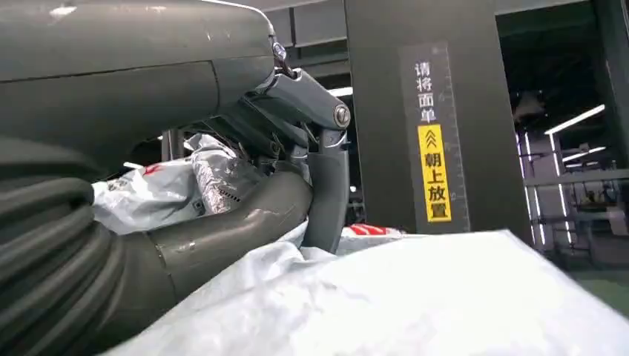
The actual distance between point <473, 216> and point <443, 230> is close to 2.7 cm.
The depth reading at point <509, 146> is 26.5 cm.
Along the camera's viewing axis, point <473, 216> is 26.6 cm out.
